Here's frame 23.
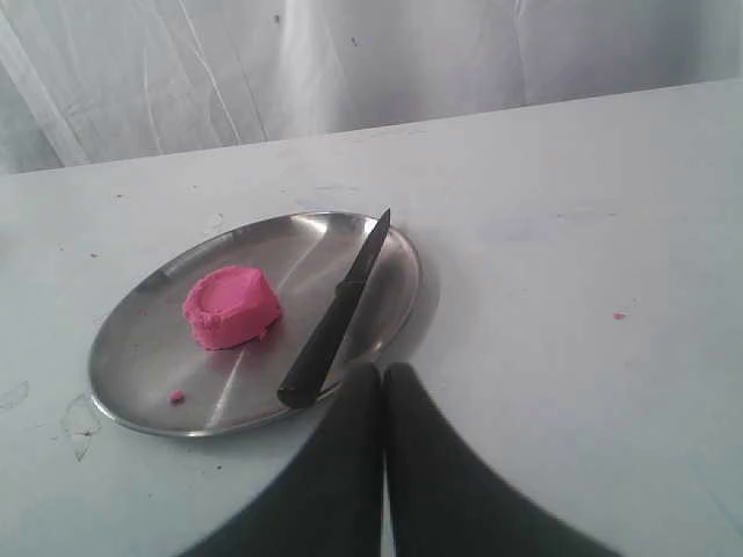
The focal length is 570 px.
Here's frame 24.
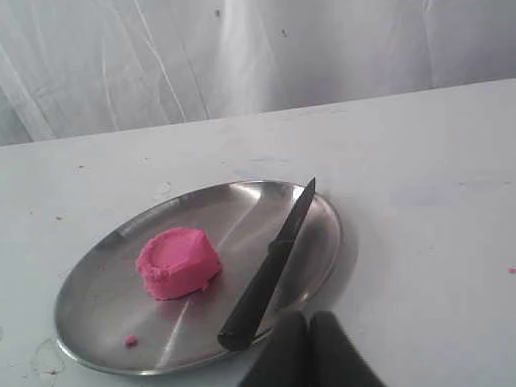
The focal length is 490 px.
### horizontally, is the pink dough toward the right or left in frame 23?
Left

